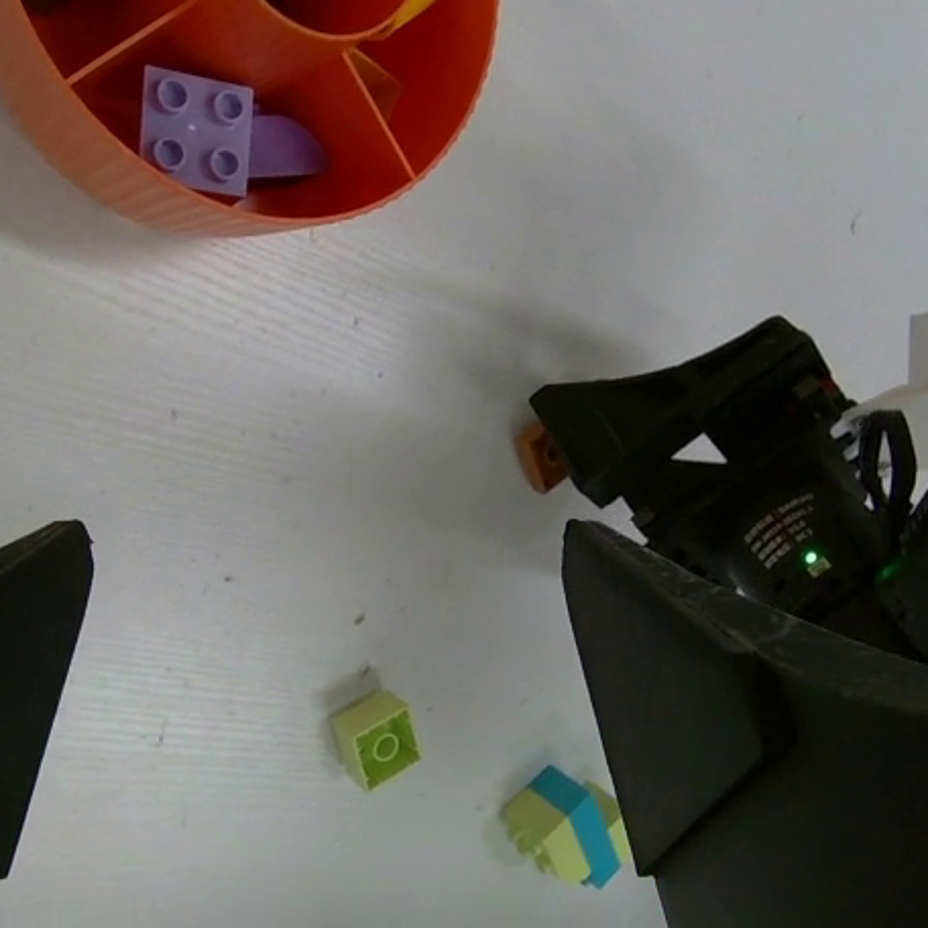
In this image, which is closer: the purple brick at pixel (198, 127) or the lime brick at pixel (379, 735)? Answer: The purple brick.
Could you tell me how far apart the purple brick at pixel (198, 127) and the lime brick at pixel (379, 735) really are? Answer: 26.6 cm.
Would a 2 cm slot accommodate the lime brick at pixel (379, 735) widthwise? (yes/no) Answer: No.
